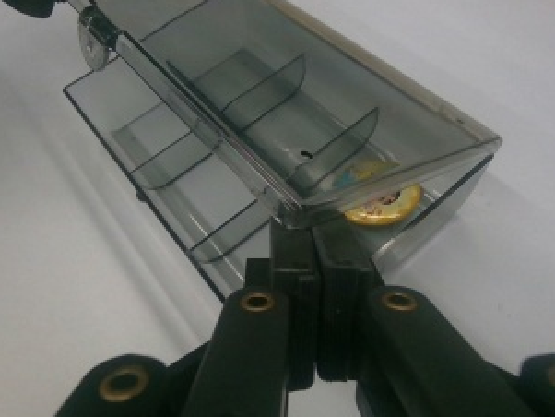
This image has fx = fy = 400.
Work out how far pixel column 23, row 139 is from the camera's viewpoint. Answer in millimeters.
261 millimeters.

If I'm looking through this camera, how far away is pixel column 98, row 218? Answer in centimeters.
22.4 centimeters.

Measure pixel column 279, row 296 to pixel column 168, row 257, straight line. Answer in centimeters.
14.6 centimeters.

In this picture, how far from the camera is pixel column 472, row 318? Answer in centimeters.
17.9 centimeters.

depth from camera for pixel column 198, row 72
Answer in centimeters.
26.5 centimeters.

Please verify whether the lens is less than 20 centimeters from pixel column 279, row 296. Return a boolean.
True

